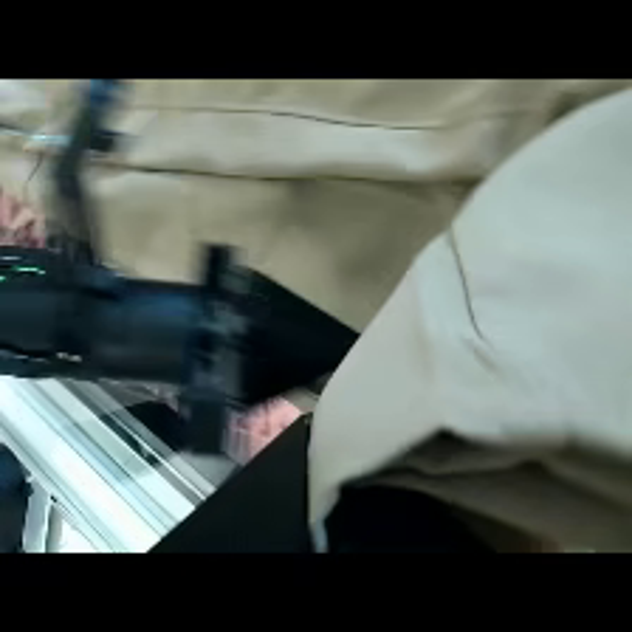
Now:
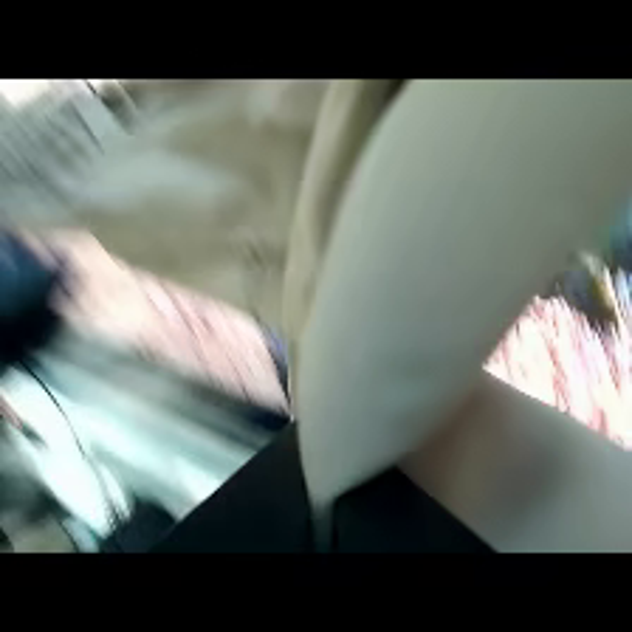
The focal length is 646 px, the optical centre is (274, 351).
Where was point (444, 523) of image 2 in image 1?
on the gripper
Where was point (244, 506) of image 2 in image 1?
on the gripper
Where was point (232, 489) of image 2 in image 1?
on the gripper
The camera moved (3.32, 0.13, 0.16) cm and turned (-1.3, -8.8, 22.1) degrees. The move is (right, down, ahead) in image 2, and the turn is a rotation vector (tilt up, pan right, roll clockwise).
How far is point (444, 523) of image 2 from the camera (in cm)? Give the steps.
Same point in image 1: it moves with the camera, so can't triangulate
Depth: about 11.3 cm
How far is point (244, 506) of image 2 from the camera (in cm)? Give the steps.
Same point in image 1: it moves with the camera, so can't triangulate
Depth: about 11.5 cm
